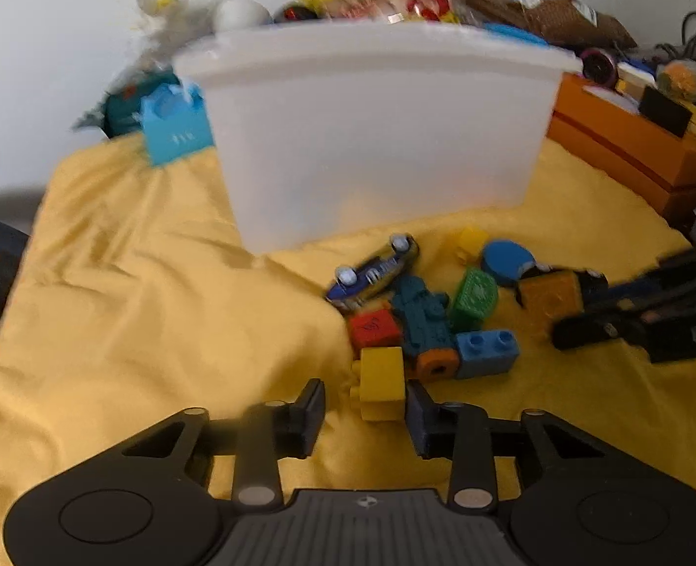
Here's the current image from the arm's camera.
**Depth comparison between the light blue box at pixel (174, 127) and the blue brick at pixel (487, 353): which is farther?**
light blue box

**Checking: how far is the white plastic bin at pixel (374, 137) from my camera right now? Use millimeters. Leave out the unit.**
208

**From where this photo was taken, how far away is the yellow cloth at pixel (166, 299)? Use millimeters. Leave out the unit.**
207

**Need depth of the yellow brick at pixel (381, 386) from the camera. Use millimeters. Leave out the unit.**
147

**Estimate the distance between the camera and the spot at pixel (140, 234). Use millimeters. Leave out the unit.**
267

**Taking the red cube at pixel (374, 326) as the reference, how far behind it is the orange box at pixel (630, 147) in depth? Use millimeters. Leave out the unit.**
126

